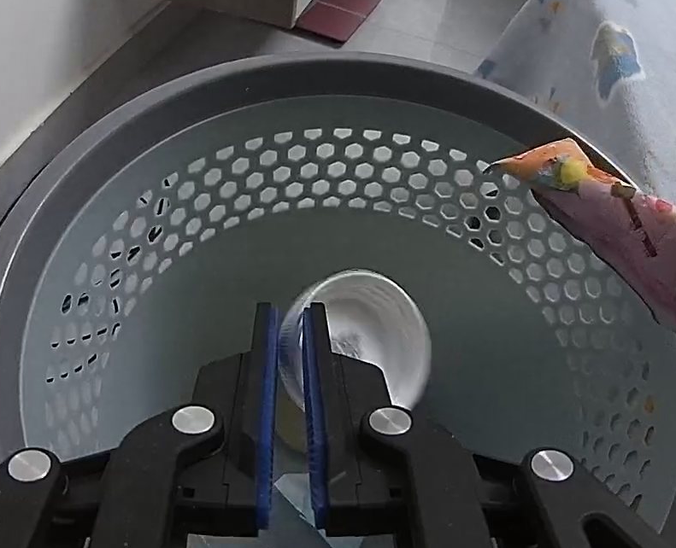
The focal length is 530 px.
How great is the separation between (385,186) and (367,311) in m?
0.144

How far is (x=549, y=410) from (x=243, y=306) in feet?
0.596

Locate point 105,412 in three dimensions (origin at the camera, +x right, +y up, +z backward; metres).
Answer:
(-0.101, -0.065, -0.212)

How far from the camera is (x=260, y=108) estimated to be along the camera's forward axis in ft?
0.730

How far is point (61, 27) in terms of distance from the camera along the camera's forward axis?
0.625m

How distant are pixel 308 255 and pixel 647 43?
310 millimetres

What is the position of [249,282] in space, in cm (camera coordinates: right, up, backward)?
(-5.0, -0.5, -29.4)

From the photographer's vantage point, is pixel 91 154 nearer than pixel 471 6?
Yes

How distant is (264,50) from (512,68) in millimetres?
558

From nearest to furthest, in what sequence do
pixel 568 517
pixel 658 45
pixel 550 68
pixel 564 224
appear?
1. pixel 568 517
2. pixel 564 224
3. pixel 658 45
4. pixel 550 68

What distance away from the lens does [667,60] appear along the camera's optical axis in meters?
0.323

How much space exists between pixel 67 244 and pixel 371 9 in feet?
3.630

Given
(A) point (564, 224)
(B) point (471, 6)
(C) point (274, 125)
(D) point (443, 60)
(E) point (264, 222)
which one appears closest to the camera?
(A) point (564, 224)

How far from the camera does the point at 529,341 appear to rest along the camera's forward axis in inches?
10.79

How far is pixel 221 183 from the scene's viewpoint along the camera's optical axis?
242mm

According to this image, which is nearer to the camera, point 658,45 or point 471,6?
point 658,45

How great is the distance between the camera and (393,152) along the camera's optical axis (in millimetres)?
258

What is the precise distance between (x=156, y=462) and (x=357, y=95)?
0.198m

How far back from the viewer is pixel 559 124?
21.4cm

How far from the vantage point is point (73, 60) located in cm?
68.2

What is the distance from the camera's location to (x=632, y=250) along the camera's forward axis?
0.428 ft

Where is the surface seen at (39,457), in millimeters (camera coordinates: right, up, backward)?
(-45, -31, -69)

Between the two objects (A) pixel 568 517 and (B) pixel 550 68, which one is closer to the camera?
(A) pixel 568 517
